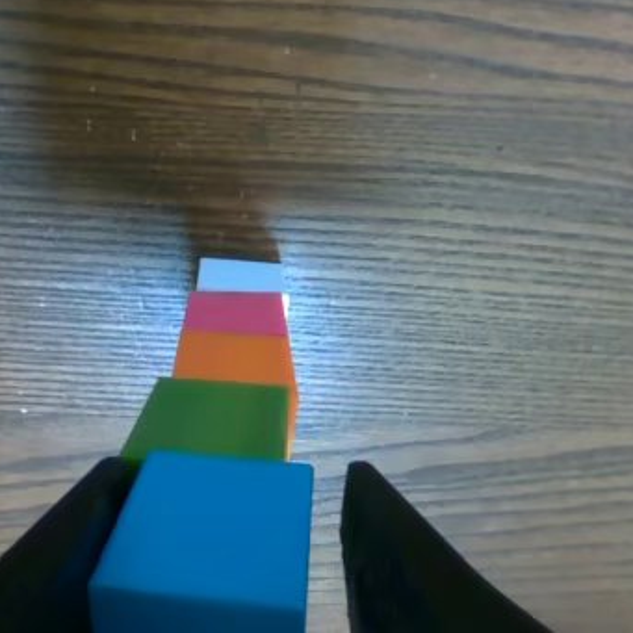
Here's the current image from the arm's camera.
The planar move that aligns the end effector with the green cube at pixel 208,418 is 0.5 cm left and 0.7 cm up.
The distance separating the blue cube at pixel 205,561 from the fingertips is 2.6 cm.
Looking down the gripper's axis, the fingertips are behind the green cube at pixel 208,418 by 1.0 cm.
